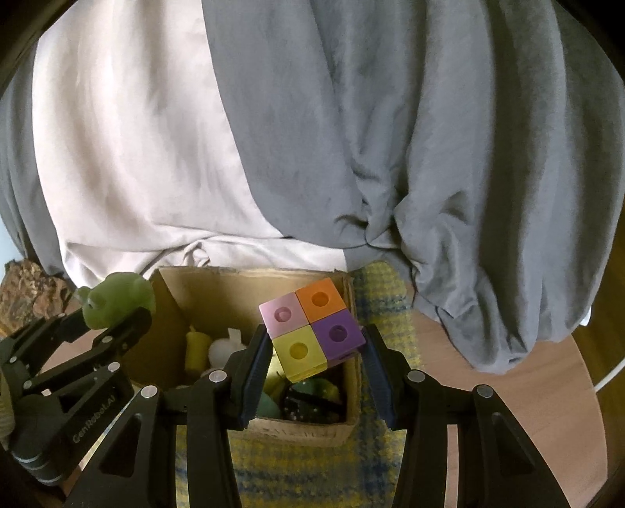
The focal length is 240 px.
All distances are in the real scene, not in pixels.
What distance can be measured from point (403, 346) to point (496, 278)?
0.623ft

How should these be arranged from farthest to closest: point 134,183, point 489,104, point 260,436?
point 134,183 > point 489,104 > point 260,436

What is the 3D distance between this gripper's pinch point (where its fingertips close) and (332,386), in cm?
9.2

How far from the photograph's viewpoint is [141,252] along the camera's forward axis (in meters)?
0.370

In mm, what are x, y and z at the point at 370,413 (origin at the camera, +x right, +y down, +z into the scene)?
(68, 181, 257)

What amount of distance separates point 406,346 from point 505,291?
0.578ft

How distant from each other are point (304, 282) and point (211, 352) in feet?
0.491

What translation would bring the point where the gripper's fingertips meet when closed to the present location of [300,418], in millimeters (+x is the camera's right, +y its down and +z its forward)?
(-13, 86, 41)

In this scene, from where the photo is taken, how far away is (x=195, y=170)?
0.310 m

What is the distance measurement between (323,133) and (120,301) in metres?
0.256

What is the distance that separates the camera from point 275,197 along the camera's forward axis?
377 mm

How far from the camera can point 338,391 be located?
192 mm

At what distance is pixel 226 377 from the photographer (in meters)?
0.073

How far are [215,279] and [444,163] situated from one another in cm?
28.3

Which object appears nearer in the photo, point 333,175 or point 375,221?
point 333,175

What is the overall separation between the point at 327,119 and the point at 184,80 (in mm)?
236

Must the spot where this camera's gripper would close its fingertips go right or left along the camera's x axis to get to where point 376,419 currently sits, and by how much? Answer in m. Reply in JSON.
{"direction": "right", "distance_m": 0.075}

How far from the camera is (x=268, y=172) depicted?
33.7 cm

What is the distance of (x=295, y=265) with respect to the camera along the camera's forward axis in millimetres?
434

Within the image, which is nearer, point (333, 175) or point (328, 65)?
point (328, 65)

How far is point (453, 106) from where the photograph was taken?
6.96 inches

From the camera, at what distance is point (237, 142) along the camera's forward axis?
12.88 inches

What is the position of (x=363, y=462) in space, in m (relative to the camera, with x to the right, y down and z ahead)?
(0.055, 0.223, 0.207)

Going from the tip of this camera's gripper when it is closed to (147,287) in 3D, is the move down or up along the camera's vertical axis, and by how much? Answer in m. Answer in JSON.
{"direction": "up", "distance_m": 0.023}

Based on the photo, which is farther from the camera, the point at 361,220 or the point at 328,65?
the point at 361,220

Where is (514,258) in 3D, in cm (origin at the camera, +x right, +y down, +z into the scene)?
(25.0, -1.3, 22.5)

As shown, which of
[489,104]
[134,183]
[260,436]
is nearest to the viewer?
[260,436]
